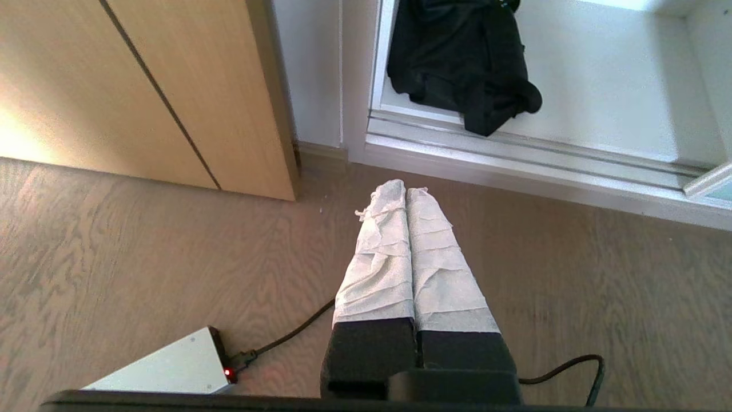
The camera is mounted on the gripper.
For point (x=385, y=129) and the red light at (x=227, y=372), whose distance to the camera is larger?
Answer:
point (x=385, y=129)
